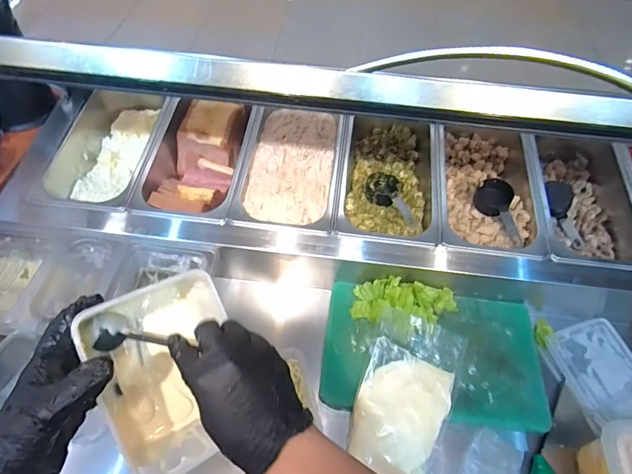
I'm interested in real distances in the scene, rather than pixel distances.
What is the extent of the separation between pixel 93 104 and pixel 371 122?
573 millimetres

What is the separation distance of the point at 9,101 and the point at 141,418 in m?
0.70

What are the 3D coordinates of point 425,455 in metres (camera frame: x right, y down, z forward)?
(0.144, 0.288, 0.545)

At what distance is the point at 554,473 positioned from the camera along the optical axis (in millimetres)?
553

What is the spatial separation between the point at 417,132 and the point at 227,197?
1.368 ft

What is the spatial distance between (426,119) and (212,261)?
1.258 ft

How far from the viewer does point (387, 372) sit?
1.962 feet

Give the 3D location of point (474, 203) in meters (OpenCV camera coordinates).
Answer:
(0.288, -0.060, 0.752)

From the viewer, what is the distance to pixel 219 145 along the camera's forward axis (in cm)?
77.4

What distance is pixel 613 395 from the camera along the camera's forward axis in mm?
638

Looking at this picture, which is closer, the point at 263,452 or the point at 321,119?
the point at 263,452

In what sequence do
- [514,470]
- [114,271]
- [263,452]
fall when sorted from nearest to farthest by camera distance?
[263,452] → [514,470] → [114,271]

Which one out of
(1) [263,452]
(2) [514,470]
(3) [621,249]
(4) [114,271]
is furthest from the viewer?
(3) [621,249]

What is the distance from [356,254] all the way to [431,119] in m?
0.27

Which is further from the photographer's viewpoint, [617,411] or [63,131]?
[63,131]

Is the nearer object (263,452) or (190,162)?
(263,452)

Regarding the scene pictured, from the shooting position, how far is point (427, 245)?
2.219 feet

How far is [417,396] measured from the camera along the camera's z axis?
0.58 metres

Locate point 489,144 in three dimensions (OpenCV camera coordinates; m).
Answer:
(0.356, -0.189, 0.846)

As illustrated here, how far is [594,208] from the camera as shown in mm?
790

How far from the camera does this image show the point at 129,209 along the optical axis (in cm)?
68.9

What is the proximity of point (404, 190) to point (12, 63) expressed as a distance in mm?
627

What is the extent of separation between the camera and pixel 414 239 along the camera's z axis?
2.228 feet
